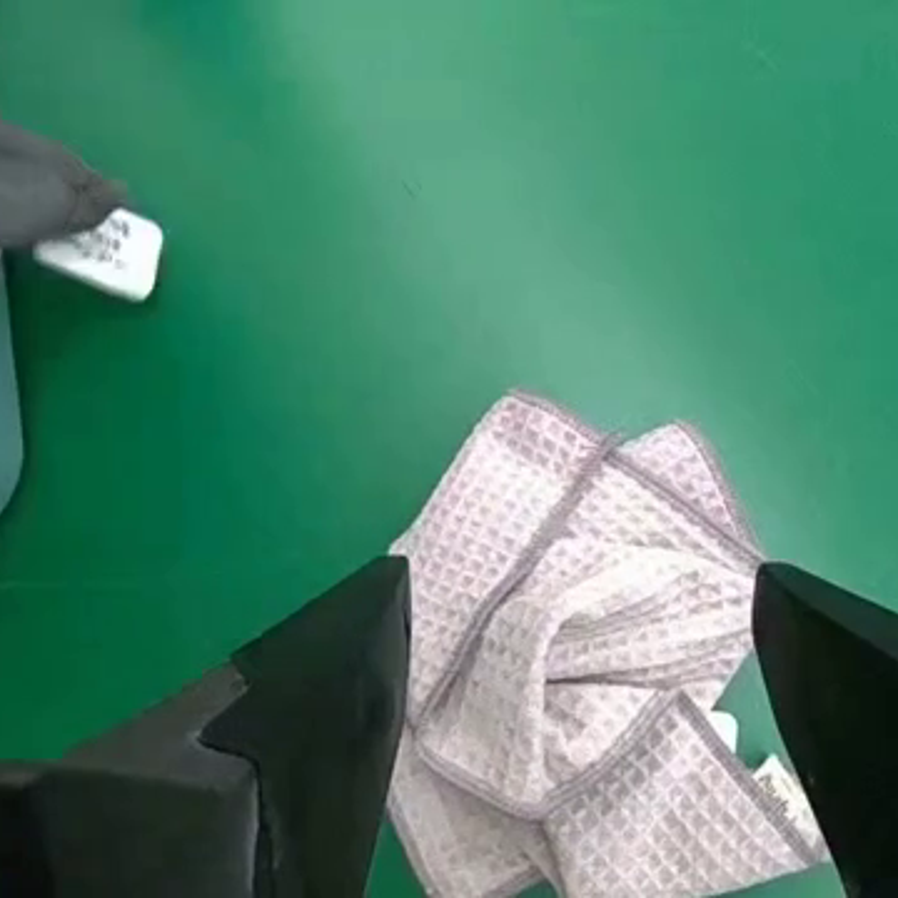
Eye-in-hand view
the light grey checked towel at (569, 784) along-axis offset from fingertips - 12 centimeters
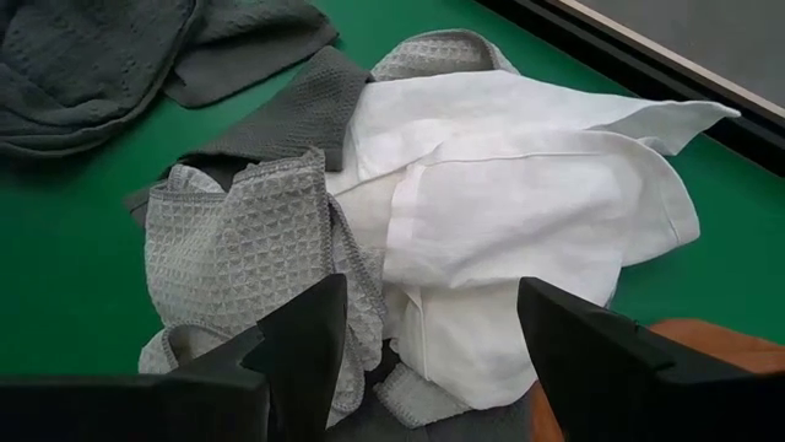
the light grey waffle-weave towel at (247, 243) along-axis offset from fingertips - 8 centimeters
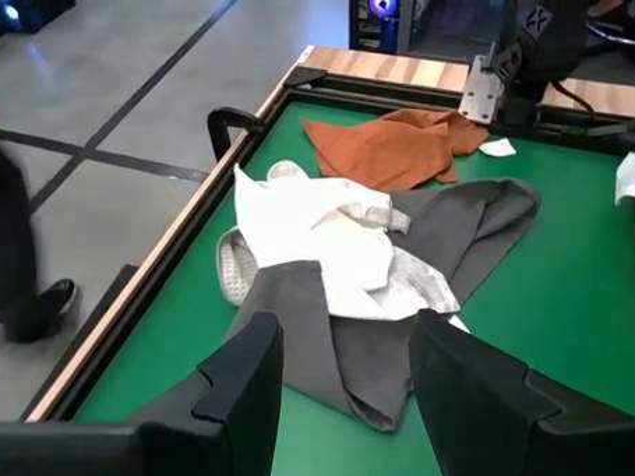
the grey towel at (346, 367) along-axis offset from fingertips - 28 centimeters
